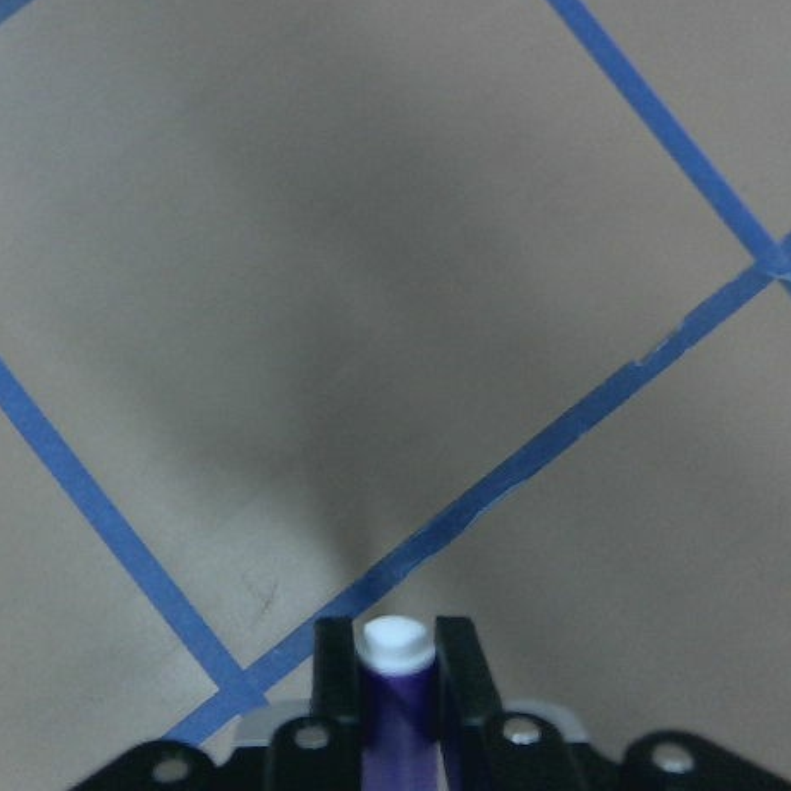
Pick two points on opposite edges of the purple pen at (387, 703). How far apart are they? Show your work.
Actual size ≈ 1.1 cm
Opposite edges: (362, 704), (433, 702)
Size in the image = sqrt((433 - 362)^2 + (704 - 702)^2) = 71 px
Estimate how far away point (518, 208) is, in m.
0.28
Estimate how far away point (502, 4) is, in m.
0.29
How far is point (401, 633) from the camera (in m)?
0.15
